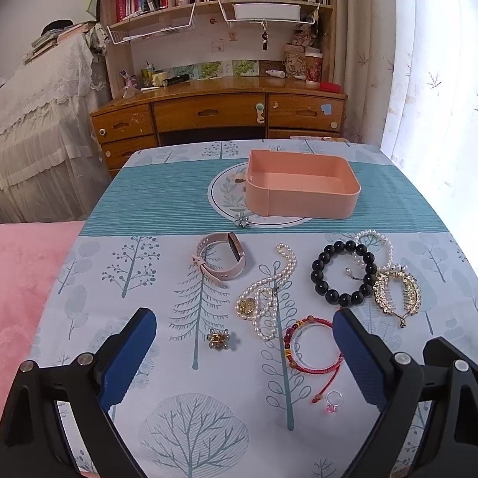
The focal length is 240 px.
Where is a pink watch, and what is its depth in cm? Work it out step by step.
Location: (216, 275)
Opposite edges: (203, 273), (238, 239)
Size in pixels = sqrt((238 - 203)**2 + (273 - 239)**2) = 49 px
Real size ~ 5.8 cm
Distance from the camera = focal length * real size / size in pixels = 240 * 5.8 / 49 = 28.4 cm
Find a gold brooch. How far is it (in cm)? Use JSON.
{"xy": [411, 294], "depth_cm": 23.8}
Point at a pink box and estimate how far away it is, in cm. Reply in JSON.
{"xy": [332, 184], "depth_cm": 41.1}
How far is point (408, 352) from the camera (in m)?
0.193
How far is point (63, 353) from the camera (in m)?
0.198
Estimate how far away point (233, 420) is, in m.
0.166
